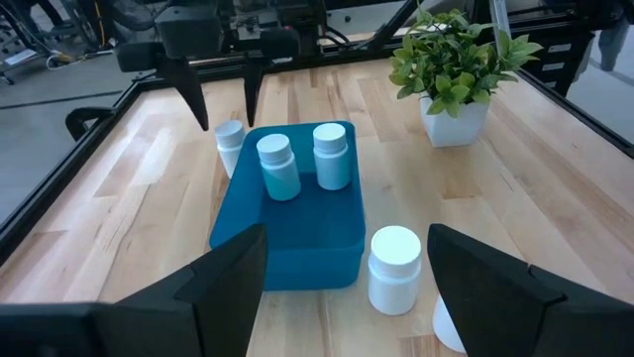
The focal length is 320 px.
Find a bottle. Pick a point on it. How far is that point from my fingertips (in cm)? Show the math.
Where the fingertips would meet: at (350, 240), depth ≈ 11.0 cm
Bottle: at (275, 154), depth ≈ 33.7 cm
Ahead = object depth - fingertip depth = 33.7 - 11.0 = 22.7 cm
Right of the fingertips ≈ -5.6 cm
Down from the fingertips ≈ -5.0 cm
Total distance = √(ahead² + right² + down²) = √(22.7² + (-5.6)² + (-5.0)²) = 23.9 cm
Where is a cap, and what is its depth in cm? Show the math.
Position in the image: (329, 133)
Opposite edges: (313, 138), (345, 138)
Apparent size = 345 - 313 = 32 px
Real size ≈ 3.4 cm
Distance = focal length × real size / apparent size = 320 × 3.4 / 32 = 34.0 cm
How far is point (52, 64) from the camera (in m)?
3.378
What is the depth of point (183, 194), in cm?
40.9
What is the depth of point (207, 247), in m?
0.340
